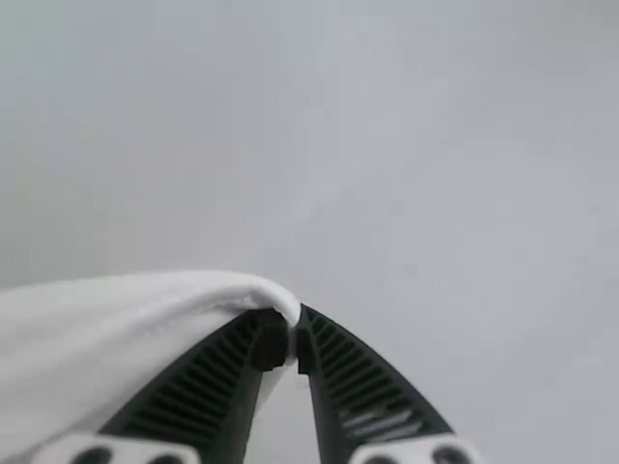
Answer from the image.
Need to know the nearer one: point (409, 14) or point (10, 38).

It looks like point (10, 38) is nearer.

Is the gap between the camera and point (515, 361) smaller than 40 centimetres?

yes

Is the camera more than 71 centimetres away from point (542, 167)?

no

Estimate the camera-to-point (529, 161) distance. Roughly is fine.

Maybe 32 centimetres.

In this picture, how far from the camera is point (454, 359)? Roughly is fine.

Estimated at 30 centimetres.

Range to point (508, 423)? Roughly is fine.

Estimated at 30 centimetres.

